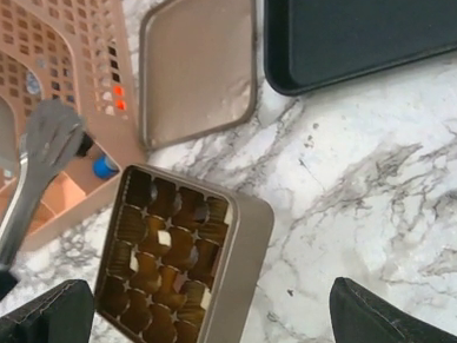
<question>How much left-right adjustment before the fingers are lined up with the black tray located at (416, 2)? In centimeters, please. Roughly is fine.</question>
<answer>Should be 16 cm right.</answer>
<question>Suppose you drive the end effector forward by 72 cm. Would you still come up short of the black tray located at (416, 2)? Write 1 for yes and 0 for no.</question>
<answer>0</answer>
